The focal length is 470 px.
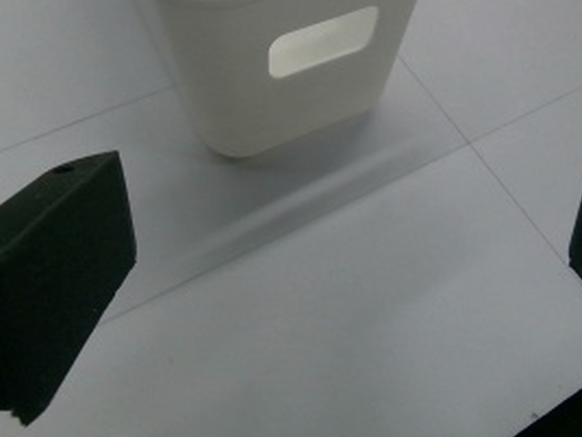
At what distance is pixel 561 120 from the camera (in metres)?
0.221

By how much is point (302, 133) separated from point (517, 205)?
10.0 centimetres

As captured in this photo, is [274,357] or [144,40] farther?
[144,40]

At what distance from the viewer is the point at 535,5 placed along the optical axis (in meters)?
0.253

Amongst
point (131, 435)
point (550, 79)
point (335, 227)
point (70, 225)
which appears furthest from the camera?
point (550, 79)

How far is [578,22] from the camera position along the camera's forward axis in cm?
24.8

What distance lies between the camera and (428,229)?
19.7cm

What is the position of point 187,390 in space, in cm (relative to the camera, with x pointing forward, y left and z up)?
(17.0, 3.6, -6.1)

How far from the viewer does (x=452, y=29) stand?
245 millimetres

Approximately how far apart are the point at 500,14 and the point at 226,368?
230 mm

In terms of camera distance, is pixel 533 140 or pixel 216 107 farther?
pixel 533 140

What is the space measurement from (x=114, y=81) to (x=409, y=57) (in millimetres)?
146

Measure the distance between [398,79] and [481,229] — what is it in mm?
86

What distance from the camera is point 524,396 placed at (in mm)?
169

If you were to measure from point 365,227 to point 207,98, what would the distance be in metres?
0.082

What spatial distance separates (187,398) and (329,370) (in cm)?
5.1

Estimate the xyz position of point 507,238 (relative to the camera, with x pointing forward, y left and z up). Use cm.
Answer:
(19.5, -9.2, -0.8)

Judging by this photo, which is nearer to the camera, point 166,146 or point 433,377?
point 433,377

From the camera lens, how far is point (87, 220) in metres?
0.080

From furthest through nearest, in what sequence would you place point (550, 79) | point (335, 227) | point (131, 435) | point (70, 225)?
point (550, 79) > point (335, 227) > point (131, 435) > point (70, 225)

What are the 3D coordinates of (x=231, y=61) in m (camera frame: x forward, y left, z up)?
(0.147, 0.018, 0.049)

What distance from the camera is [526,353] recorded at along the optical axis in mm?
175

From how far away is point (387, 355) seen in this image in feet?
0.574
